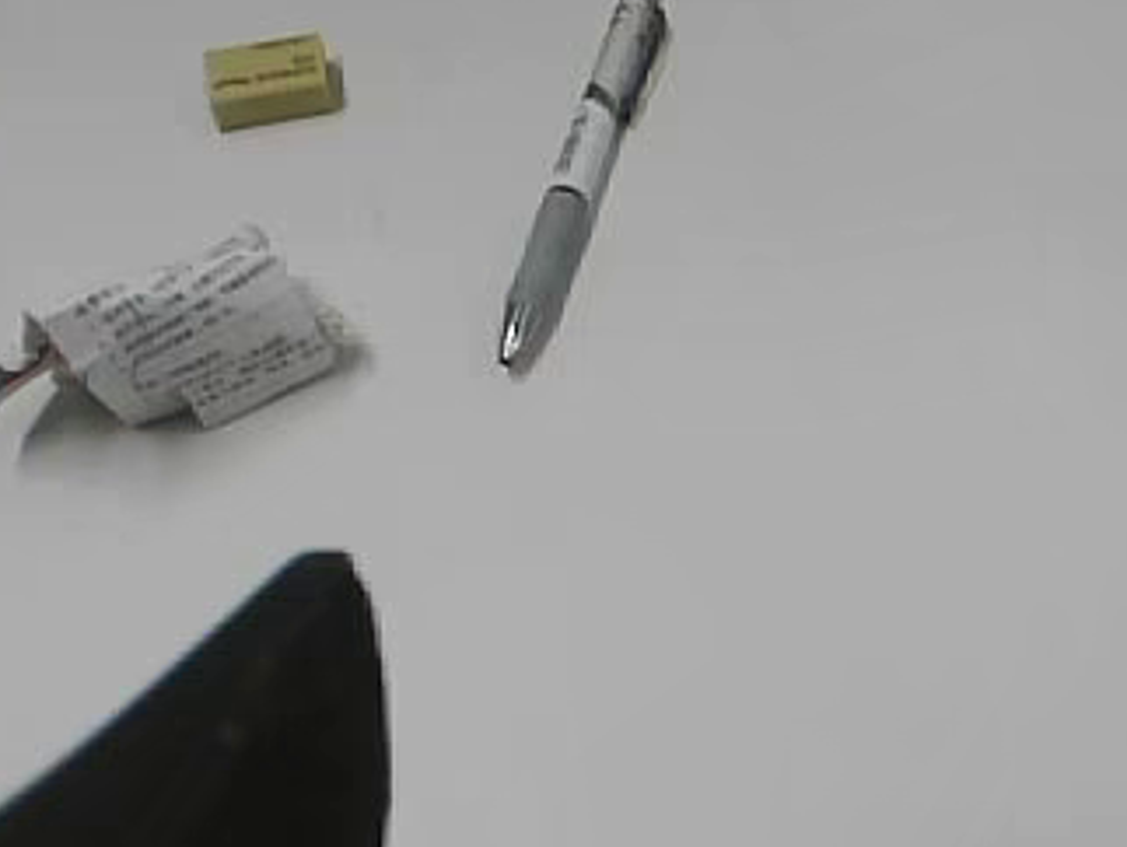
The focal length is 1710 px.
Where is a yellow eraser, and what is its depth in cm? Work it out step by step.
Position in the image: (267, 82)
Endpoints: (208, 93), (332, 71)
Apparent size = sqrt((332 - 208)^2 + (93 - 71)^2) = 126 px
Real size: about 3.3 cm
Depth = focal length * real size / apparent size = 1710 * 3.3 / 126 = 44.8 cm
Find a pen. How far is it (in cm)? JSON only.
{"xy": [638, 26], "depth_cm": 48.3}
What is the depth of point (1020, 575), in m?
0.384
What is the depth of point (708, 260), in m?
0.440
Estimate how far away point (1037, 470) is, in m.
0.402
